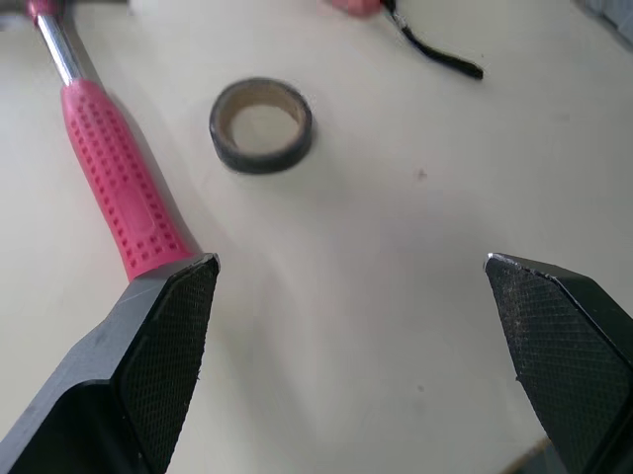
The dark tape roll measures 4 centimetres across.
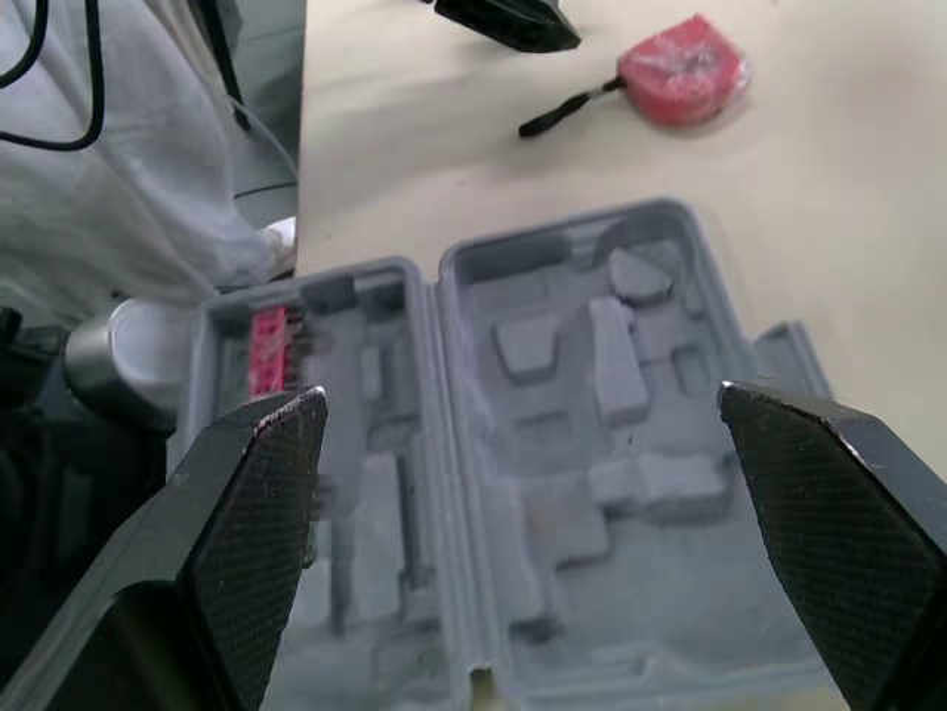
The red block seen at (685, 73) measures 6 centimetres across.
